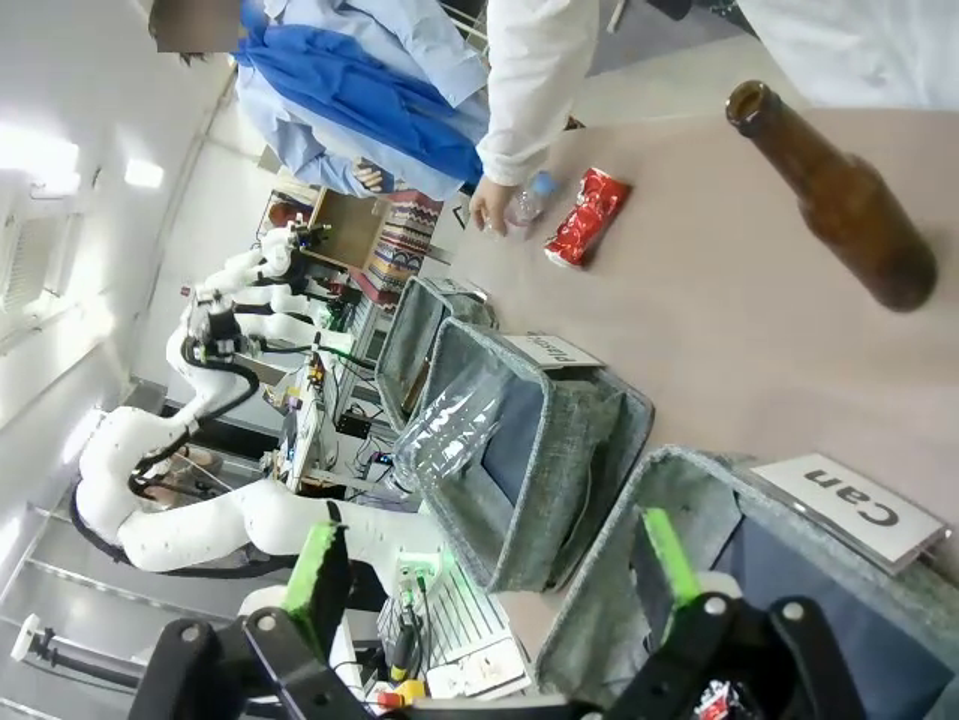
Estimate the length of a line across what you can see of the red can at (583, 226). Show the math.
Real span: about 11.8 cm
Edge pixels: (563, 265), (611, 176)
Span in the image = sqrt((611 - 563)^2 + (265 - 176)^2) = 101 px
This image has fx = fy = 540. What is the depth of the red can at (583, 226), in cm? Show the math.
Depth = focal length * real span / span in the image = 540 * 11.8 / 101 = 63.1 cm
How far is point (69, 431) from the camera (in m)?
3.718
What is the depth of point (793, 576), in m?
0.290
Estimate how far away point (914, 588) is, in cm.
17.2
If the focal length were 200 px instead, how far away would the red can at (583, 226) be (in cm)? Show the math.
Depth = focal length * real span / span in the image = 200 * 11.8 / 101 = 23.4 cm
